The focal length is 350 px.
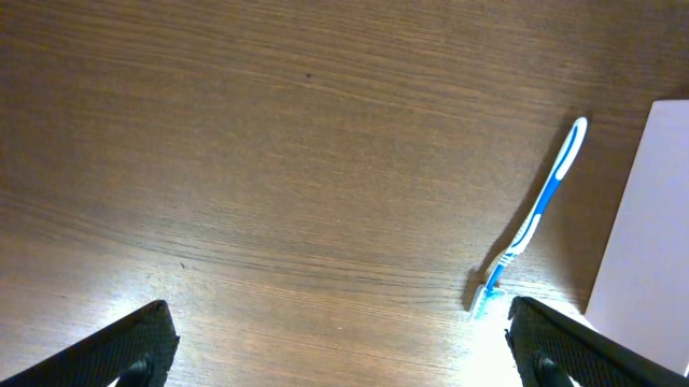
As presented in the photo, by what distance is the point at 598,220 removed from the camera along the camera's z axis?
288mm

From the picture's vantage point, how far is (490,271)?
0.304 metres

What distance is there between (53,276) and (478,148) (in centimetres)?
40.8

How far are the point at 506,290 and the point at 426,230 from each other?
0.300 ft

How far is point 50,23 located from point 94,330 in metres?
0.282

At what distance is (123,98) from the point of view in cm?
28.7

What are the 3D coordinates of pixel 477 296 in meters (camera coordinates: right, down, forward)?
(0.115, 0.089, 0.305)

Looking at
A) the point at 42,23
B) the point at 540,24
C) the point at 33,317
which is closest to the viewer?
the point at 540,24

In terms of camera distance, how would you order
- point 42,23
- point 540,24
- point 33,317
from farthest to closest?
point 33,317
point 42,23
point 540,24

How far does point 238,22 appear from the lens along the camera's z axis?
268 mm

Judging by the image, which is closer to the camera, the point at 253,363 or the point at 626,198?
the point at 626,198

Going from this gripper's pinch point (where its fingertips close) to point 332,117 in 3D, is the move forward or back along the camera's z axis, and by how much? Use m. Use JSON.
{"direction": "forward", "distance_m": 0.186}

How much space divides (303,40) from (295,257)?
0.594ft

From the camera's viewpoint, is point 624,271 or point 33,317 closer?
point 624,271

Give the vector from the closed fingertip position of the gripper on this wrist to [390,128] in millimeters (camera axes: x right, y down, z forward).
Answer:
(36, -87, 186)

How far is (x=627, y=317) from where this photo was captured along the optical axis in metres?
0.256

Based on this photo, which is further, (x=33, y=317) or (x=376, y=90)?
(x=33, y=317)

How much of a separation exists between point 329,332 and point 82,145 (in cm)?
27.6

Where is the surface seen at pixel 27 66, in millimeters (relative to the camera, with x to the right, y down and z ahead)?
(-263, -106, 285)

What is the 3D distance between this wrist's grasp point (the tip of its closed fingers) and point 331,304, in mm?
237

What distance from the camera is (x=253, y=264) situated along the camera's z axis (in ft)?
1.039

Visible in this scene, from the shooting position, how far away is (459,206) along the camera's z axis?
0.293 meters

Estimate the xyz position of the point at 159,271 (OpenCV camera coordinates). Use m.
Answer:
(-0.174, 0.071, 0.324)

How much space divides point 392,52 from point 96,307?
363mm

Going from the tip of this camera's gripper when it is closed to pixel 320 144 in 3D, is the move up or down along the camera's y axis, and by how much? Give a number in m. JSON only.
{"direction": "up", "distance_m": 0.075}

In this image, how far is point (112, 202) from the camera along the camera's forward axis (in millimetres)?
310

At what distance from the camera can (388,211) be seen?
297mm
